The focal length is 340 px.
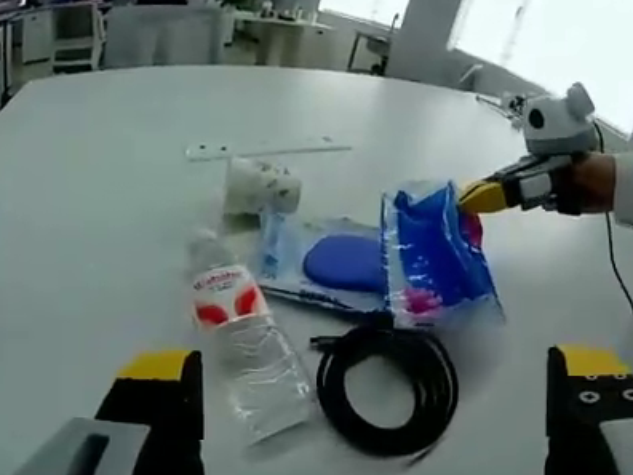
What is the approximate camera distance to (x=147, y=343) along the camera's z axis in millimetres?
237

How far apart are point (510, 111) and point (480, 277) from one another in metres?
1.614

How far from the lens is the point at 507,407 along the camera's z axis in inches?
9.19

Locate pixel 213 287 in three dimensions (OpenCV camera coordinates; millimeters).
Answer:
(-73, 35, 228)

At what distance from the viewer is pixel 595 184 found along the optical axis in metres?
0.264

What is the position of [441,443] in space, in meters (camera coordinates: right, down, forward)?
(0.086, 0.159, 0.208)

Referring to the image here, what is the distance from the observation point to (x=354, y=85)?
0.994 meters

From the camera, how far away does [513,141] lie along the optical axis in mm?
930

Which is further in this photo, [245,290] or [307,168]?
[307,168]

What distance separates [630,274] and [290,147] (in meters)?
0.680

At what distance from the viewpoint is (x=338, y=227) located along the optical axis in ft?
1.230

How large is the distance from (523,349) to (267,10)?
3.504m

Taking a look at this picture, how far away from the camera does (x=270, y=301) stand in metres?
0.295

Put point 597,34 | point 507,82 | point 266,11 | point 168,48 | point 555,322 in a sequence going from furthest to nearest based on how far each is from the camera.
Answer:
point 266,11
point 507,82
point 597,34
point 168,48
point 555,322

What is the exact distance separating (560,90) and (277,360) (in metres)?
2.569

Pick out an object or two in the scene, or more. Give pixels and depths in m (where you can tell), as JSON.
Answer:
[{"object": "blue packet", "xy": [433, 250], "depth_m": 0.268}, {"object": "tabletop", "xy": [63, 194]}]

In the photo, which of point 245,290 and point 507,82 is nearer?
point 245,290

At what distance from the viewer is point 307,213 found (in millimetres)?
409
